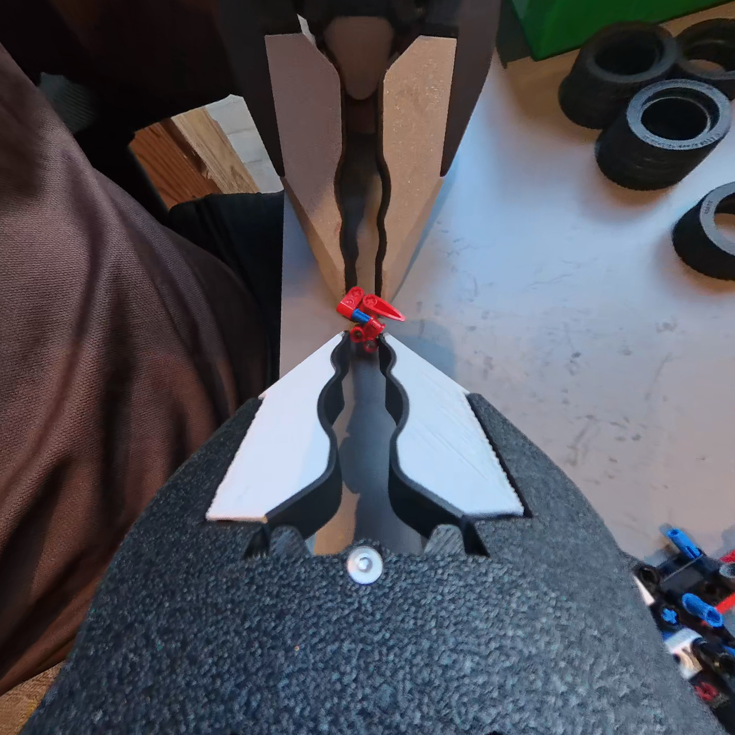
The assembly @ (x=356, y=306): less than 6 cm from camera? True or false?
false
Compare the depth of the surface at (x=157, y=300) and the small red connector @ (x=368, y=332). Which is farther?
the surface at (x=157, y=300)
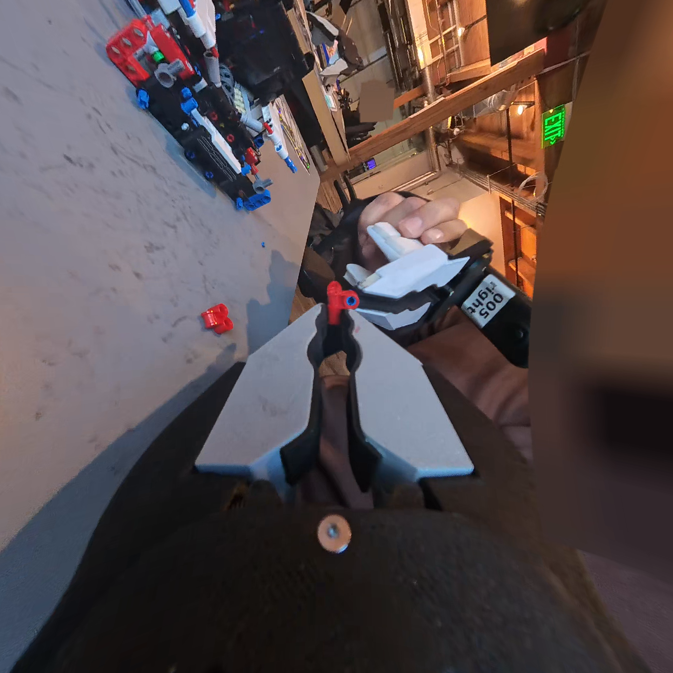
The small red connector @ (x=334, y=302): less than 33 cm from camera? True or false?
true
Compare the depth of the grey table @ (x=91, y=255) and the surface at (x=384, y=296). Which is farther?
the surface at (x=384, y=296)
